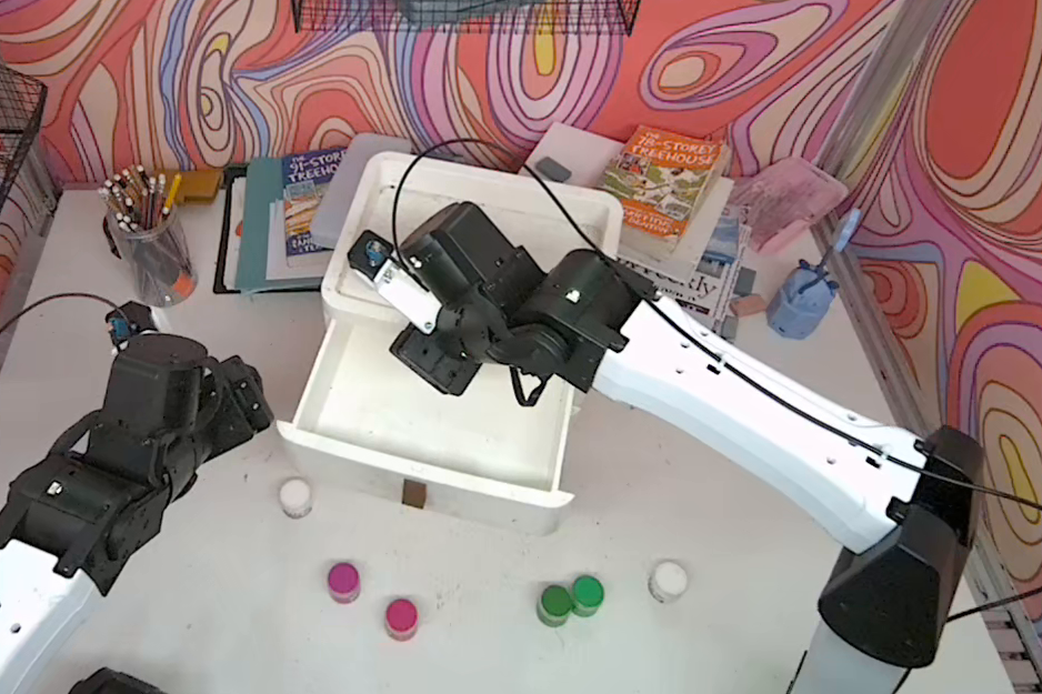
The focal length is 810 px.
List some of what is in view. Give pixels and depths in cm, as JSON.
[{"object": "magenta paint can", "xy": [401, 617], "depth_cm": 80.9}]
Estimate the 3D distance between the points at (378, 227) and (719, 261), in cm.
50.3
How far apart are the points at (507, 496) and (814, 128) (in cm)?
83.0
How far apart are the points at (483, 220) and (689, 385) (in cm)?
17.6
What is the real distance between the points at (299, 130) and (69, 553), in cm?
79.9
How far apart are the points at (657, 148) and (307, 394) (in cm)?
62.3
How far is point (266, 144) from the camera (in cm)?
121.4
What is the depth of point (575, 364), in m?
0.52
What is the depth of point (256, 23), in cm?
105.3
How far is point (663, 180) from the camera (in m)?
1.06
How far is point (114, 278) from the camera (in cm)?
111.5
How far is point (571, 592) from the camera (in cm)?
82.8
